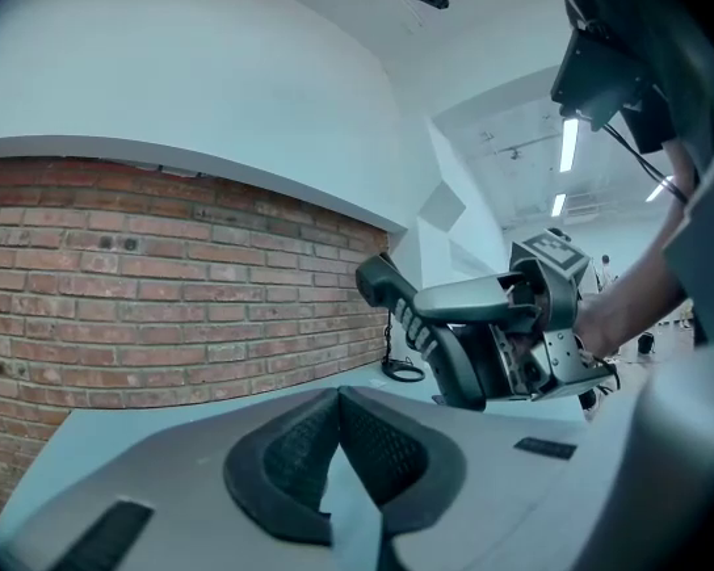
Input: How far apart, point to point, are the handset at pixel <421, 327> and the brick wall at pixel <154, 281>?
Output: Roughly 618 mm in a straight line.
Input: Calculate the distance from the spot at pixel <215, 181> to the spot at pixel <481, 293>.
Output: ~718 mm
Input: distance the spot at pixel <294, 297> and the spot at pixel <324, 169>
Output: Roughly 463 mm.
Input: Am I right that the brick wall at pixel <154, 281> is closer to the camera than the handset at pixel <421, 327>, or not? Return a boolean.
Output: False
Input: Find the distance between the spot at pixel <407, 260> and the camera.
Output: It's about 1007 mm away.
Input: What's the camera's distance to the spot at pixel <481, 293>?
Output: 145 mm from the camera.
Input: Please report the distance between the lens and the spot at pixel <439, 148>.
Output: 932 mm, roughly.
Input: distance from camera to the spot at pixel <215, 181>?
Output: 489 mm from the camera.
